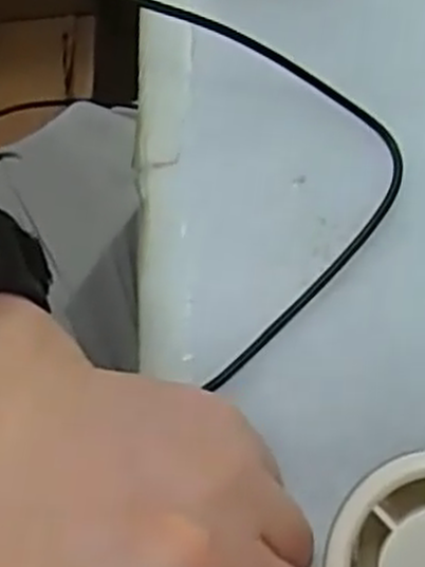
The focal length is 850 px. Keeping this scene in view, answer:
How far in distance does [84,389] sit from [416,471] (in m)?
0.097

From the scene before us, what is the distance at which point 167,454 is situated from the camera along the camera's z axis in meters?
0.227

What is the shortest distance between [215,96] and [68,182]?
221 millimetres

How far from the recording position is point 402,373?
28.4 cm

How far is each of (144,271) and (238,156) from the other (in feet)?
0.173

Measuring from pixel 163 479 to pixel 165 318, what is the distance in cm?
8.7

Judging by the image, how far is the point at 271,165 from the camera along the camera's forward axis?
0.998 feet

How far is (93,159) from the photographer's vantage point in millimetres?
518

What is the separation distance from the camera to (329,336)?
0.287 m

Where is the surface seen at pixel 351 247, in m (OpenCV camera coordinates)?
(0.048, -0.012, 0.289)

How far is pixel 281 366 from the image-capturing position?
28.7 cm

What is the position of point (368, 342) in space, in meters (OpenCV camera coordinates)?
(0.052, 0.020, 0.286)

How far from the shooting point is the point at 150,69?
329mm

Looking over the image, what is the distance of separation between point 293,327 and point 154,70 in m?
0.117

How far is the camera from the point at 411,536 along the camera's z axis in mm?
210

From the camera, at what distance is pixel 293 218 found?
0.977ft

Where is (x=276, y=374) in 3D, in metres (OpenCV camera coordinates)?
(0.022, 0.029, 0.287)
